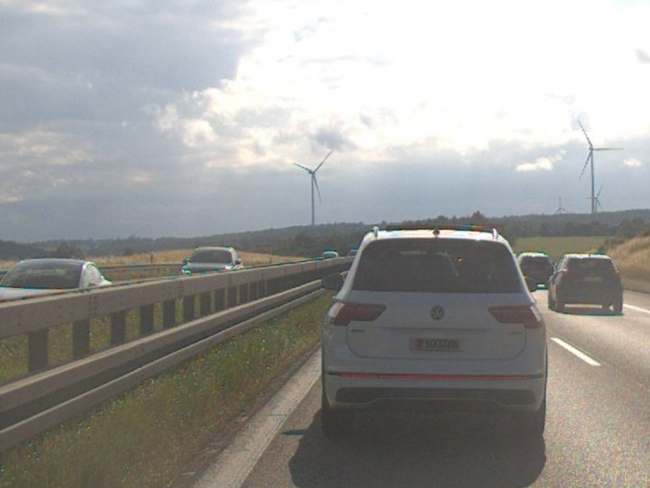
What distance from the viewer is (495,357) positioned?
10.7 metres

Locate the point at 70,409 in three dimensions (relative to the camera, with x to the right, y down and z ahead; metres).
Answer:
(-1.57, 0.98, 9.11)

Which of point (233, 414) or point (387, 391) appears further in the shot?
point (233, 414)

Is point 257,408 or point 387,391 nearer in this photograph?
point 387,391

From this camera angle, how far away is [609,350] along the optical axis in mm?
21706

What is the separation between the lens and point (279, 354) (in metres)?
18.7

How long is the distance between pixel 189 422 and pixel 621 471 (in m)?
3.56

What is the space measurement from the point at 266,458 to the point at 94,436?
2130 millimetres

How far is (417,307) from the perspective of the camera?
10.7m

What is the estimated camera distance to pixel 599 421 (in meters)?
12.7

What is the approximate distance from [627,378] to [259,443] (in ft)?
22.5

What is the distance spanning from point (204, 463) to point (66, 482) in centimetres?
276

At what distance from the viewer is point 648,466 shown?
10.1m

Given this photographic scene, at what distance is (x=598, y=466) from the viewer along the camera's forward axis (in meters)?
10.1

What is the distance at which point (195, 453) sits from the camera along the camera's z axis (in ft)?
35.7

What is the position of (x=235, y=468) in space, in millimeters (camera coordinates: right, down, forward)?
(-621, 1493, 10154)

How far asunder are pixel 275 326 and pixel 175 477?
11.5 meters

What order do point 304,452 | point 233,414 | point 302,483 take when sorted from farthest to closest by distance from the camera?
1. point 233,414
2. point 304,452
3. point 302,483

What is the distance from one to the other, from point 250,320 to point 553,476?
31.3 ft

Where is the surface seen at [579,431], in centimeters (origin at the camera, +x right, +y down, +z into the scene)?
(215, 151, 1206)

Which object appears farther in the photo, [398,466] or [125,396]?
[125,396]

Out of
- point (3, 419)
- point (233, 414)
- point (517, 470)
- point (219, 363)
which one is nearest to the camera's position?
point (3, 419)

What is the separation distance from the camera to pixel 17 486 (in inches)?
282
